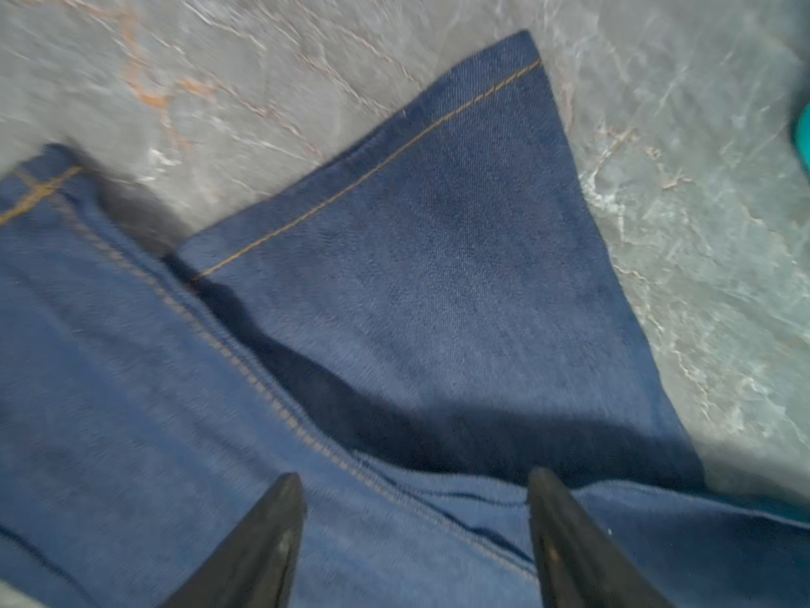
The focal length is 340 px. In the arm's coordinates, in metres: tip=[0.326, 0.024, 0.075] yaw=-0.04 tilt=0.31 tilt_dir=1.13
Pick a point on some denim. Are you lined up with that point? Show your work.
Denim: at (390, 336)
Spot straight below the gripper: (385, 393)
Error right in the image ≈ 0.002 m
Error up in the image ≈ 0.024 m
Image right, in the arm's axes = (cos(yaw), sin(yaw)) = (cos(-0.04), sin(-0.04)) = (0.999, -0.040)
Image up, in the arm's axes = (-sin(yaw), cos(yaw)) = (0.040, 0.999)
Move = error right × image right + error up × image up = 0.002 × (0.999, -0.040) + 0.024 × (0.040, 0.999) = (0.003, 0.024) m
New position = tip + move = (0.326, 0.024) + (0.003, 0.024) = (0.329, 0.048) m
Distance to move = √(0.003² + 0.024²) = 0.024 m
Lined up (within 0.02 m)? 0.024 ≥ 0.02, so no
